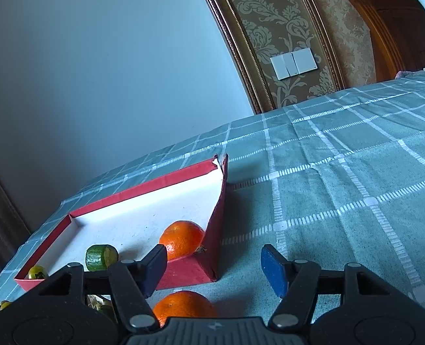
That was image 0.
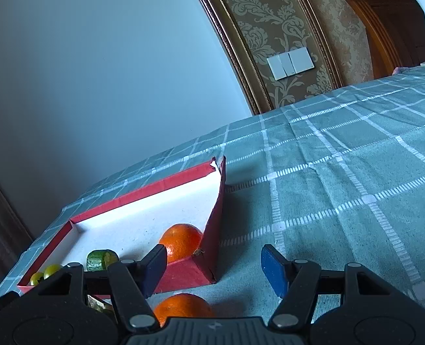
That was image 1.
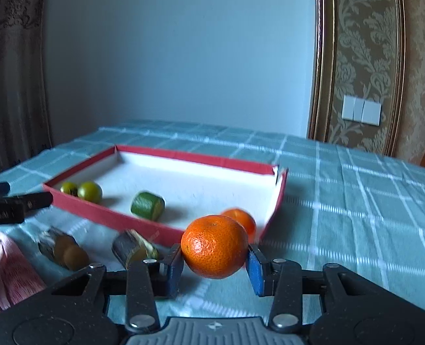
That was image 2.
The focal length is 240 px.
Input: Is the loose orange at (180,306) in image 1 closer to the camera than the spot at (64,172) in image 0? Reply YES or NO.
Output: YES
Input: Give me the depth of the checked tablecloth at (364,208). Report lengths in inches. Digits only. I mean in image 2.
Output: 12.8
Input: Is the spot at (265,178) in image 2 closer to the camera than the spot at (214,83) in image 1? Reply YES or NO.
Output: YES
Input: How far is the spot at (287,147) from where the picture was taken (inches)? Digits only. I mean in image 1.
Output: 14.7
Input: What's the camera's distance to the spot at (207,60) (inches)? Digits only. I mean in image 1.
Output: 33.7
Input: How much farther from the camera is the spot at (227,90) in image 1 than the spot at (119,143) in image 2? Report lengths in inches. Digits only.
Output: 11.9
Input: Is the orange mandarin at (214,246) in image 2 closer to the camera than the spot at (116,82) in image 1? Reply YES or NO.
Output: YES
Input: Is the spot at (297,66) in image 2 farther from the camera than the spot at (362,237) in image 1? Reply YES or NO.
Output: YES
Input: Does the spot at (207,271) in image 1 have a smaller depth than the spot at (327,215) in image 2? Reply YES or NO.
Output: YES
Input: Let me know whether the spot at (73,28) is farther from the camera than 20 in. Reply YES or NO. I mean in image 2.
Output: YES
